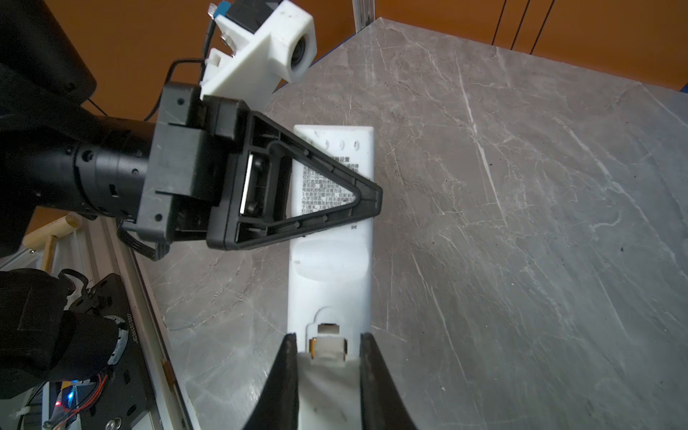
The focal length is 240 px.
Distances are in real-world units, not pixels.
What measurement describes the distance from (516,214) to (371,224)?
0.817ft

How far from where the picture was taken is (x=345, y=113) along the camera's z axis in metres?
0.453

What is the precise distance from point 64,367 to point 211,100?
0.322 meters

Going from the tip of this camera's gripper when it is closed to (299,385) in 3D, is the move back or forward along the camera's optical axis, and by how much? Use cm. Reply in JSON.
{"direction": "back", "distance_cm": 2.7}

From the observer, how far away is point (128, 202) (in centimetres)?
12.4

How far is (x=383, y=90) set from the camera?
0.465 m

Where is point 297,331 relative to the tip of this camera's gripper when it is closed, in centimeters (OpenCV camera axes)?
(-2.0, 1.4, 4.0)

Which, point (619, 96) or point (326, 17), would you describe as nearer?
point (619, 96)

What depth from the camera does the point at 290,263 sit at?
13.9cm

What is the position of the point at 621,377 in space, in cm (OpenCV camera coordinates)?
(24.0, 13.3, 20.2)

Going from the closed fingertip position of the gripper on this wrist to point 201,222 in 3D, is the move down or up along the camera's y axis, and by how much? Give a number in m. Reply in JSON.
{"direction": "up", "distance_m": 0.044}

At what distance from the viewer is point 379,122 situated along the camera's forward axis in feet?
1.384

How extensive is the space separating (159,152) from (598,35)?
0.607 m

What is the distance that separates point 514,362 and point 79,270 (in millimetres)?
596

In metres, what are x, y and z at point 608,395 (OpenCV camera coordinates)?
(0.225, 0.144, 0.199)

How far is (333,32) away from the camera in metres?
0.646

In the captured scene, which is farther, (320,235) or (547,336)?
(547,336)

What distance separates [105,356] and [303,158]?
0.341m

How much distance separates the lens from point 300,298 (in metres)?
0.135

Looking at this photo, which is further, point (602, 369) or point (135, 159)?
point (602, 369)

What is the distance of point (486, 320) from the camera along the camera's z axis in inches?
9.51

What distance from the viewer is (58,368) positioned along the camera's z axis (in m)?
0.240

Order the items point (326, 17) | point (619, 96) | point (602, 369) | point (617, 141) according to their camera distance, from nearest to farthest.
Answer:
point (602, 369) < point (617, 141) < point (619, 96) < point (326, 17)

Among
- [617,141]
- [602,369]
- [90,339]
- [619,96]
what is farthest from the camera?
[619,96]

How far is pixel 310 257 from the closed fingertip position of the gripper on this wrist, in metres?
0.051

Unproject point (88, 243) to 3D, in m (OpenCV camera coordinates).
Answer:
(-0.421, 0.056, 0.411)

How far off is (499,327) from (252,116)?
0.278 metres
